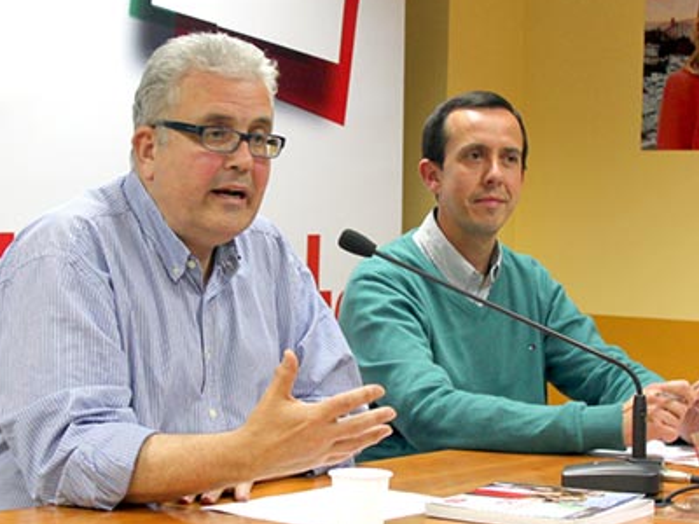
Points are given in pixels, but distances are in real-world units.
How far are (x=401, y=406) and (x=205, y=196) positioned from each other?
0.67 metres

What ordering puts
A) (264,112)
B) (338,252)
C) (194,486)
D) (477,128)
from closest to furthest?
(194,486)
(264,112)
(477,128)
(338,252)

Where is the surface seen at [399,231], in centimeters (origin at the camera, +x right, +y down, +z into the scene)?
(15, -9, 457)

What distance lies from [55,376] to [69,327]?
7 centimetres

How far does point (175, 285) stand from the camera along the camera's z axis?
7.59 feet

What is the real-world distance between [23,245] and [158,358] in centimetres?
26

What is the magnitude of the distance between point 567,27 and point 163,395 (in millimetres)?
3202

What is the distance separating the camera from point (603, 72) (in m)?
5.05

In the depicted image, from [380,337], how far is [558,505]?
0.89 m

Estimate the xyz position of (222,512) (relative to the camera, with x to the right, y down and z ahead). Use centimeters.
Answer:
(-17, 33, 202)

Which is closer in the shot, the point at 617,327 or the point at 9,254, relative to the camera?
the point at 9,254

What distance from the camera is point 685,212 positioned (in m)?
4.89

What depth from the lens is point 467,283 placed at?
10.3 ft

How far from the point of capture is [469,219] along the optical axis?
124 inches

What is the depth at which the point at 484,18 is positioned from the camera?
5086 millimetres

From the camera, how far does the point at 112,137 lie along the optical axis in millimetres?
3649

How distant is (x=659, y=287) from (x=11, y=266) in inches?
123

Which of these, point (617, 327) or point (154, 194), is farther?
point (617, 327)

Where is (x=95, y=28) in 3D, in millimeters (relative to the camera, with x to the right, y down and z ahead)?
(-593, -544, 3574)

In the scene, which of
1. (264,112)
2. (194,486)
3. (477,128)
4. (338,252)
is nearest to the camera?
(194,486)

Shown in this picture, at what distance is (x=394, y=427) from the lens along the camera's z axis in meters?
2.87

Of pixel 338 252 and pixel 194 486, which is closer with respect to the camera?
pixel 194 486

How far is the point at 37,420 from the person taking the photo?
2.08 metres
